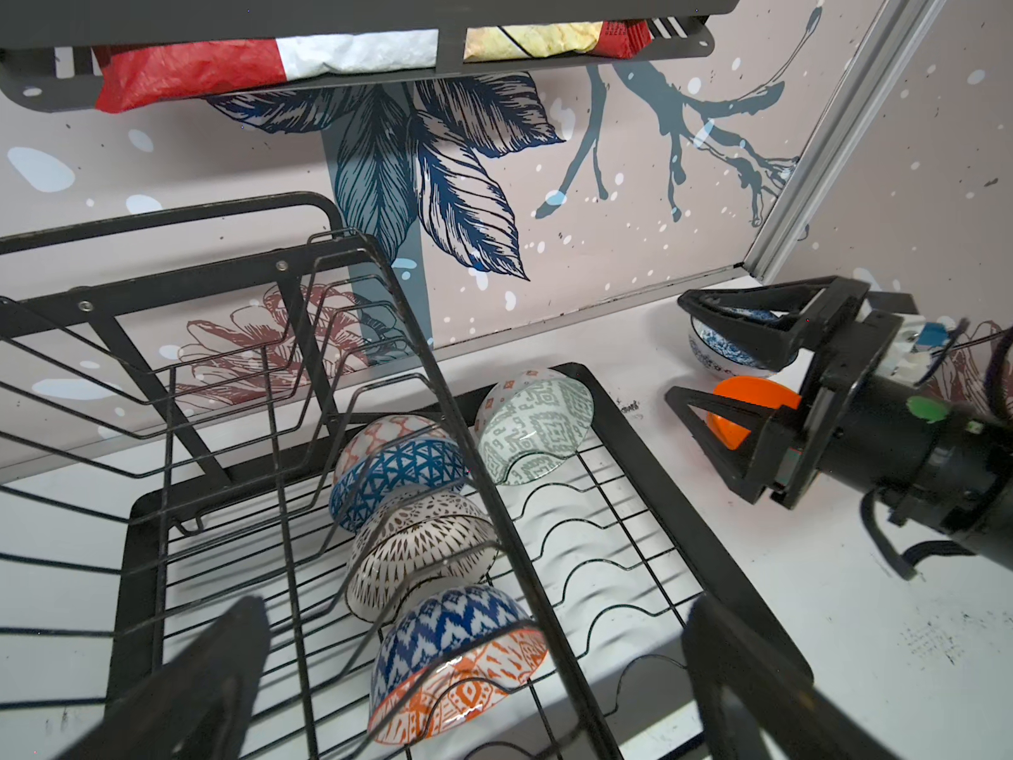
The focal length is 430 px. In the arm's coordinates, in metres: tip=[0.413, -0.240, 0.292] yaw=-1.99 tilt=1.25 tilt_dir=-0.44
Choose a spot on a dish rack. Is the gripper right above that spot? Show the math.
Dish rack: at (206, 539)
Going straight down, the gripper lands at: (454, 732)
Gap right in the picture ≈ -0.214 m
Gap up in the picture ≈ 0.134 m
Picture right, in the arm's axes = (cos(yaw), sin(yaw)) = (cos(-1.99), sin(-1.99)) = (-0.407, -0.913)
Picture up, in the arm's axes = (-sin(yaw), cos(yaw)) = (0.913, -0.407)
Move = gap right × picture right + gap up × picture up = -0.214 × (-0.407, -0.913) + 0.134 × (0.913, -0.407) = (0.209, 0.141) m
New position = tip + move = (0.413, -0.240) + (0.209, 0.141) = (0.622, -0.099) m
Length of the move = √(0.209² + 0.141²) = 0.252 m
Lined up (within 0.02 m)? 0.252 ≥ 0.02, so no
